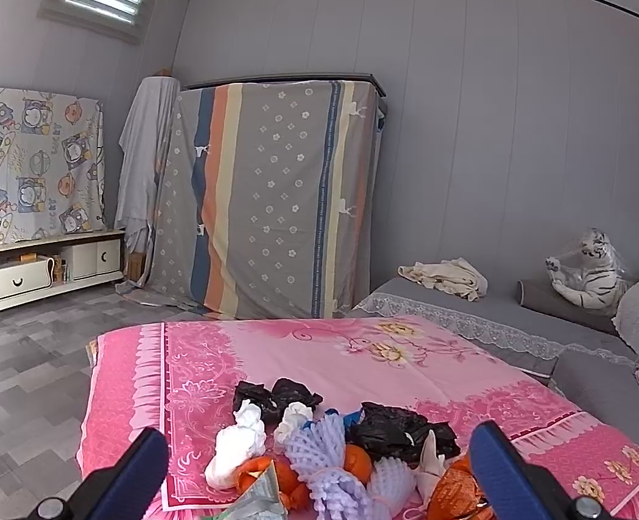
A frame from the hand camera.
Query: which is nearer, the point at 125,213 or the point at 309,133
Answer in a sentence.
Result: Between the point at 125,213 and the point at 309,133, the one that comes first in depth is the point at 309,133.
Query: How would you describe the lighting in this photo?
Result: The room is evenly lit, and the objects in it are clearly visible.
Query: what is distance of the point at 165,255 to the camera
In metres, please. Answer in a sentence.
Result: The point at 165,255 appears at a camera distance of 2.69 m.
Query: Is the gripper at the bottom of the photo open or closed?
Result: The gripper is open, with its two fingers set well apart.
Query: So how far away from us is the orange wrapper at pixel 454,498 in this picture, in metres? Answer in a sentence.
Result: The depth of the orange wrapper at pixel 454,498 is 0.25 m.
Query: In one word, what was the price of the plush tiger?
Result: Unknown
